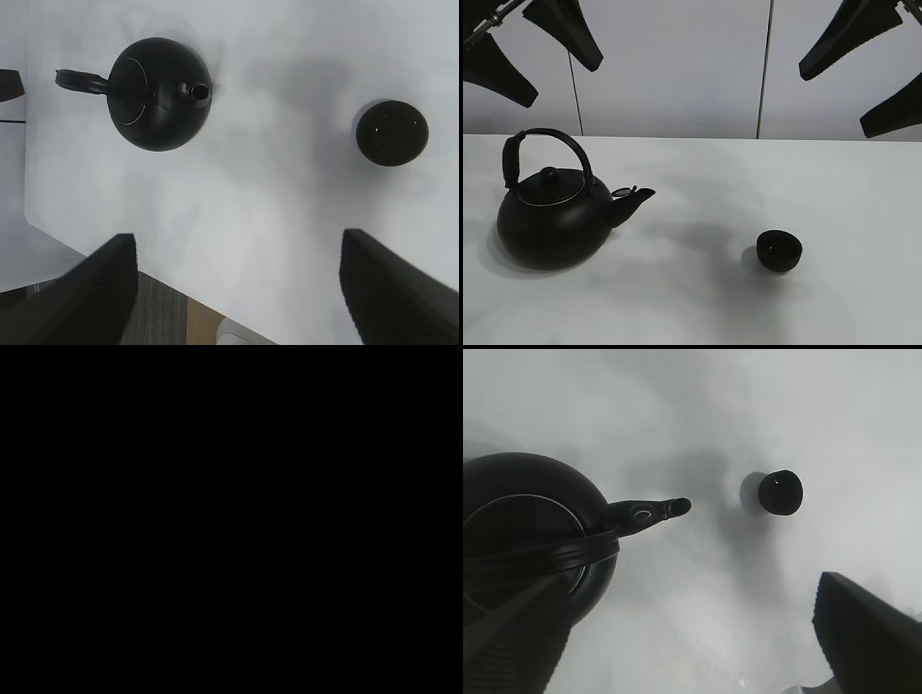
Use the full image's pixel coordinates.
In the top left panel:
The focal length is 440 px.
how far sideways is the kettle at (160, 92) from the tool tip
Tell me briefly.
I'd say 5.8 cm left.
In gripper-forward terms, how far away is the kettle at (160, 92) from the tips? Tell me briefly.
About 30.0 cm.
